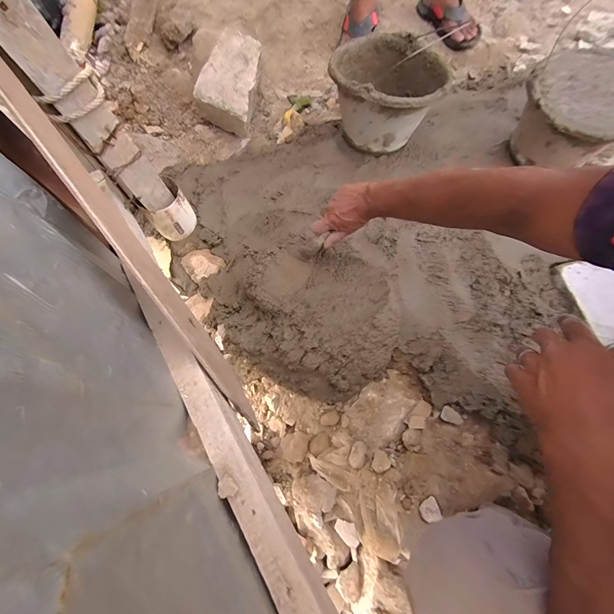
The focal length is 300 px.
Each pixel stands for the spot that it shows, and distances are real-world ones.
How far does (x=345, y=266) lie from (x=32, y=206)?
479 millimetres

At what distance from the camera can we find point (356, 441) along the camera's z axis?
54.5 centimetres

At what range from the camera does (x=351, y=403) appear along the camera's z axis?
0.572 meters

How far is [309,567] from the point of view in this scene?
351 millimetres

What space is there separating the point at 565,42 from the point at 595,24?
0.118 m

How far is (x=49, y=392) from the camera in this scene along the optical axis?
0.575 ft

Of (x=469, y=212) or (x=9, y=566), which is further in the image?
(x=469, y=212)

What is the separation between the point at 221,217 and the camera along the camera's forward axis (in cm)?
68.0

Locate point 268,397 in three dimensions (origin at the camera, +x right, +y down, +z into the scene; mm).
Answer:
(-77, 179, 586)

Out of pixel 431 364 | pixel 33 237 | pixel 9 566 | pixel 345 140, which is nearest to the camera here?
pixel 9 566

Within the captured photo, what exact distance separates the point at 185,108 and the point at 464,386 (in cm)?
93.7

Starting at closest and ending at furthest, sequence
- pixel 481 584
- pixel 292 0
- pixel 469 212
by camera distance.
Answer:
1. pixel 481 584
2. pixel 469 212
3. pixel 292 0

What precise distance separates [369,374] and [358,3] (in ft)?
3.517

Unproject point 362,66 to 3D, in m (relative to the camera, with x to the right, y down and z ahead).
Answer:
(0.129, -0.559, 0.692)

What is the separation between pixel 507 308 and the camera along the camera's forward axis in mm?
591

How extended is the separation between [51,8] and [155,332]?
0.922 metres

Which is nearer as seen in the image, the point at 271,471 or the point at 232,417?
the point at 232,417

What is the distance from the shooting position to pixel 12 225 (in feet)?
0.804

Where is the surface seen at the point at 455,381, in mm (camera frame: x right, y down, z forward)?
(276, 138, 554)

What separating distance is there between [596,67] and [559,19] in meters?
0.680

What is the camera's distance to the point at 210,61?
0.705 m

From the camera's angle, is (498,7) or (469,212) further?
(498,7)

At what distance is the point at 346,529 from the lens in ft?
1.631
